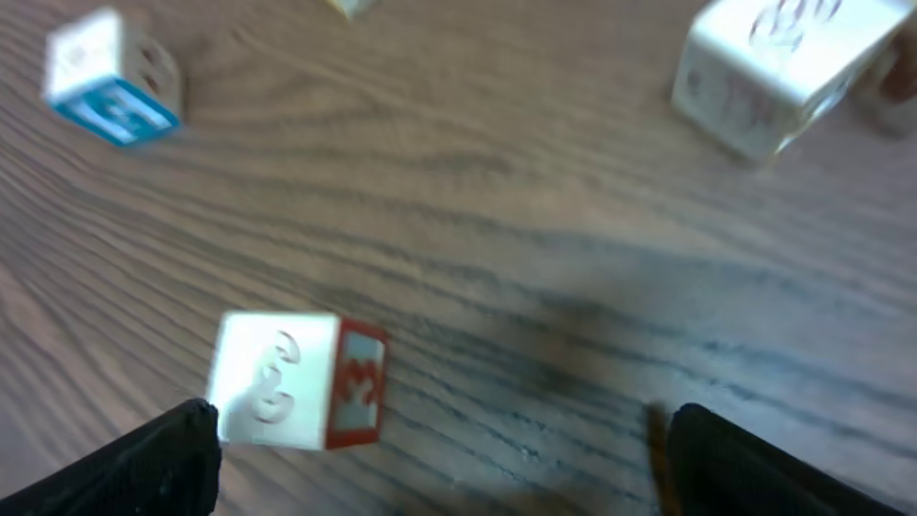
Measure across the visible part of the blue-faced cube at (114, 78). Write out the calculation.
Physical span ≈ 4.1 cm
Edges: (79, 123), (148, 36)
Span in the image = √((148 - 79)² + (123 - 36)²) = 111 px
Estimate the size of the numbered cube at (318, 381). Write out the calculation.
Physical span ≈ 4.1 cm
Edges: (211, 372), (381, 387)
Span in the image = √((381 - 211)² + (387 - 372)²) = 171 px
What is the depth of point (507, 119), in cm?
14.4
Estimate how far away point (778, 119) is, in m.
0.10
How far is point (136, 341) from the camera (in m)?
0.15
